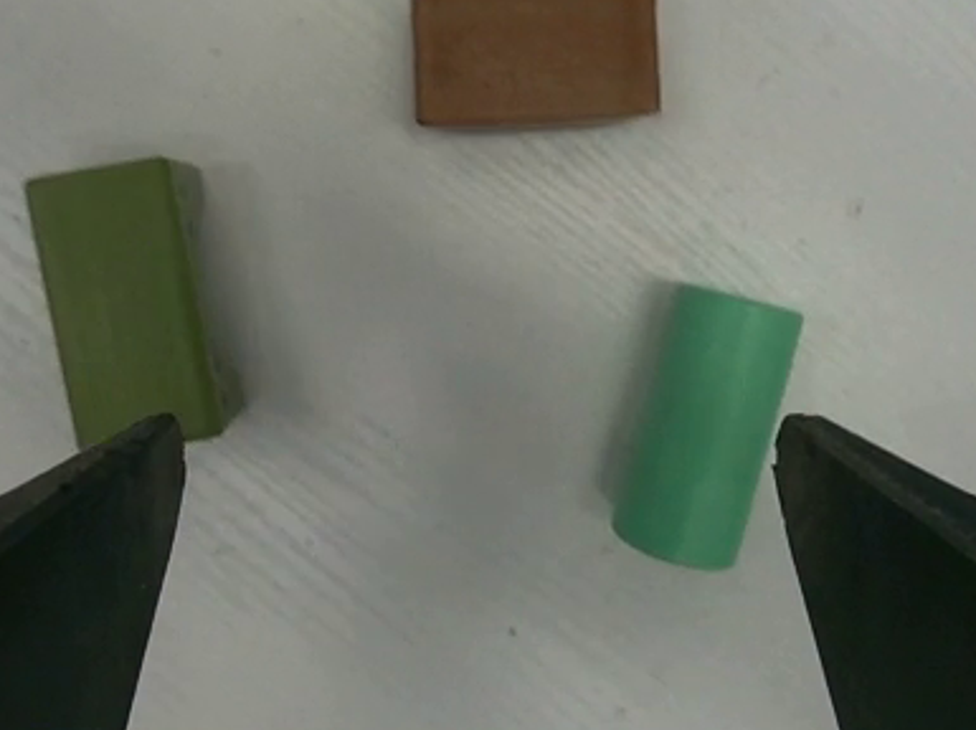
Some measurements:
Input: Which of the brown-orange block at <536, 51> or the mint-green cylinder at <703, 424> sits with a smaller gap to the image's upper border?
1: the brown-orange block
2: the mint-green cylinder
Output: 1
Input: To widen the gap between the brown-orange block at <536, 51> and the olive block at <130, 297> by moving only the brown-orange block at <536, 51>, should it be shoved left or right in the image?
1: right
2: left
Output: 1
Input: If the olive block at <130, 297> and the brown-orange block at <536, 51> swapped places, which way would the olive block at <130, 297> have to move across the image, right or left?
1: left
2: right
Output: 2
Input: If this image were spun half a turn, would the gripper appear left of the mint-green cylinder at <703, 424>?
1: no
2: yes
Output: 1
Input: Taking image rows numbered from the bottom, is the row of the brown-orange block at <536, 51> minus the row of the mint-green cylinder at <703, 424> positive or negative?
1: positive
2: negative
Output: 1
Input: Which direction, left or right, would you tug the mint-green cylinder at <703, 424> to get it farther from the middle of the image?
1: right
2: left
Output: 1
